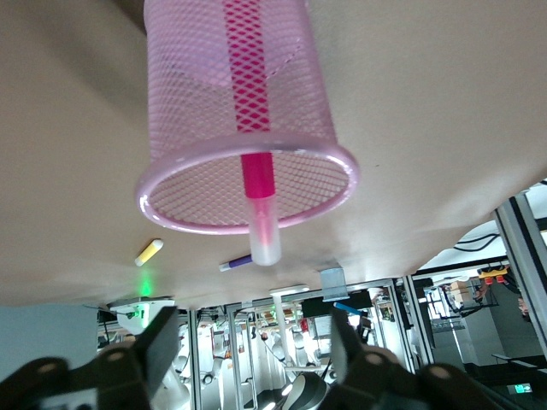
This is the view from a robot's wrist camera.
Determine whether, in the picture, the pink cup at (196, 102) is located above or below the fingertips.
Above
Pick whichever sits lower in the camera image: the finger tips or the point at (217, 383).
The point at (217, 383)
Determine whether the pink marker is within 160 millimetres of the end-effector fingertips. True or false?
True
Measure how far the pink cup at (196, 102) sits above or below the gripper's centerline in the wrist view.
Up by 102 millimetres
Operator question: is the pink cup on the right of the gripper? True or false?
False
